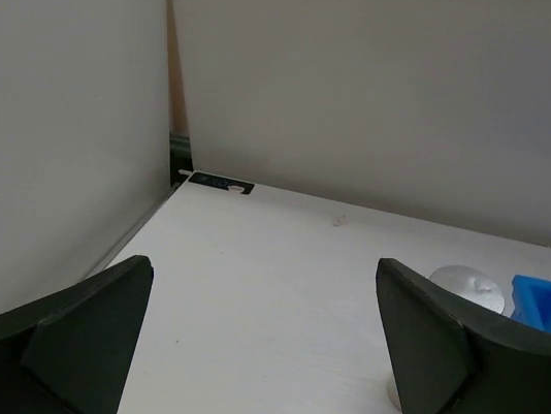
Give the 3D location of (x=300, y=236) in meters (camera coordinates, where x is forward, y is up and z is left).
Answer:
(0.589, -0.044, -0.037)

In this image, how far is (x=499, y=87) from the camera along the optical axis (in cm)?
52.0

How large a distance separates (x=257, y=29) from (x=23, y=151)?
1.128ft

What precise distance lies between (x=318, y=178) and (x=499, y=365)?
0.621m

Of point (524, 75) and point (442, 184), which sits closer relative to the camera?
point (524, 75)

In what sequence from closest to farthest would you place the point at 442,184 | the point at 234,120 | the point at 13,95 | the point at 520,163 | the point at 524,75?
the point at 13,95 → the point at 524,75 → the point at 520,163 → the point at 442,184 → the point at 234,120

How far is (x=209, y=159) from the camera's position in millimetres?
728

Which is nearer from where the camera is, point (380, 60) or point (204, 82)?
point (380, 60)

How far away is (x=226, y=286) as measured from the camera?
50.5 cm

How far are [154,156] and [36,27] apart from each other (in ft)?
0.938

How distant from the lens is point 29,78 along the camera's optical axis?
40.2 cm

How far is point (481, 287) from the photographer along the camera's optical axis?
1.036 feet

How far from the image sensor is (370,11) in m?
0.520

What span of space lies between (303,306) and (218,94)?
1.197 feet

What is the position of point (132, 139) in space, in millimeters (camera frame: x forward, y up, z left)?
(596, 98, 209)

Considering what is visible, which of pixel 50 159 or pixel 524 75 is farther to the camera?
pixel 524 75

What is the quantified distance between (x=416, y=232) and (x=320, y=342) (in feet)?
0.855

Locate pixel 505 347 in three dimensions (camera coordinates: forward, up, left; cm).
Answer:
(6.6, -2.3, -3.8)

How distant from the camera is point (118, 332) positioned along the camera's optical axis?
12.0cm

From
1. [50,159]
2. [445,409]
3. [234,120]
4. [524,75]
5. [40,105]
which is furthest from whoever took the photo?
[234,120]

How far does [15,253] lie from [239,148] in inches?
14.70

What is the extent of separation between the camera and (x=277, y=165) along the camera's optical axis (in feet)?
2.271

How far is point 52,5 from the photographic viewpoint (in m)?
0.408
